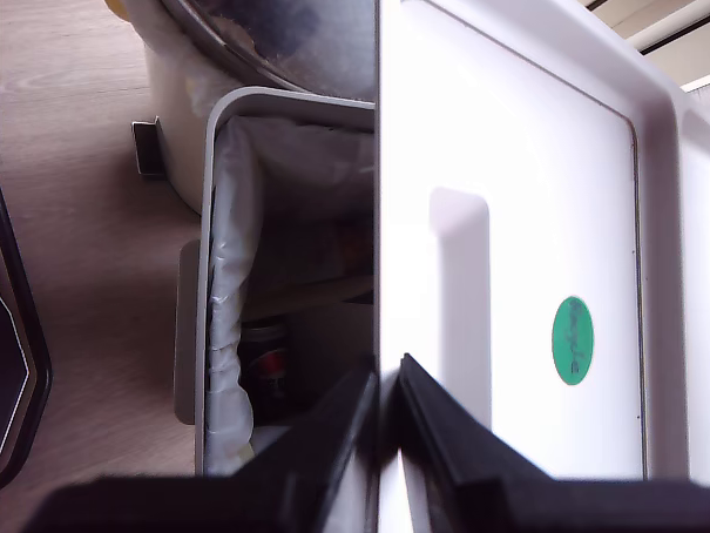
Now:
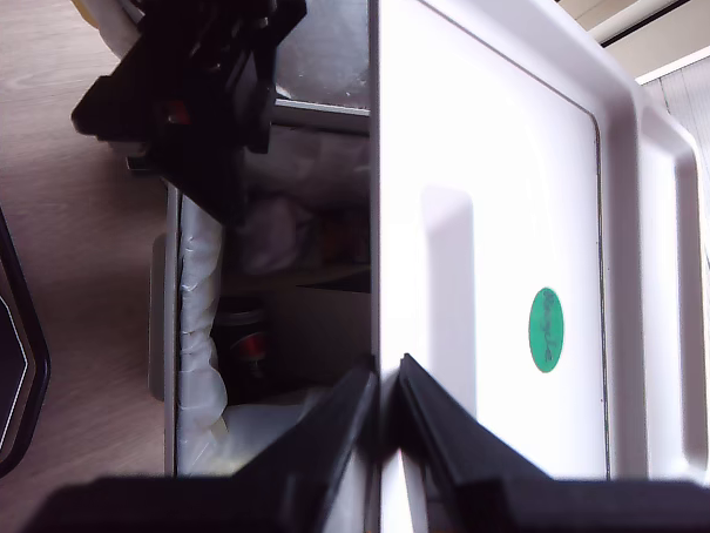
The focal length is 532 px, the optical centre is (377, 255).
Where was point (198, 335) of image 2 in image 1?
[228, 351]
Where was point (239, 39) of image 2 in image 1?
moved
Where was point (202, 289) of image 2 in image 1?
[232, 301]
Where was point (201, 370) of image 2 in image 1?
[230, 390]
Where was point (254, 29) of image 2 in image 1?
moved
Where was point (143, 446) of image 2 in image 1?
[146, 461]
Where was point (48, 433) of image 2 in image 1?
[47, 445]
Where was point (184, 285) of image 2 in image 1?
[215, 297]
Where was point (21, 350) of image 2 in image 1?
[23, 358]
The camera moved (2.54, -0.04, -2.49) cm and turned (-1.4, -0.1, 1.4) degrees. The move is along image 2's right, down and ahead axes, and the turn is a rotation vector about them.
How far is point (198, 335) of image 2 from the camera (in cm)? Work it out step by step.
Match in image 1: (228, 351)
Lens distortion: small
Corrected for the turn = (228, 351) rotated by (1.4, 0.1, -1.4) degrees = (232, 341)
Disparity in x = 232 − 198 = 34 px
Pixels from centre = 232 − 377 = -145 px
Depth = (focal length × move right − pixels from centre × move ahead) / disparity = (532 × 2.54 − (-145) × (-2.49)) / 34 = (1351.28 − 361.05) / 34 = 990.23 / 34 = 29.1 cm
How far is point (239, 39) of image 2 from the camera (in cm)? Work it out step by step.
Match in image 1: it moved, so can't triangulate
Estimated depth ≈ 19.7 cm
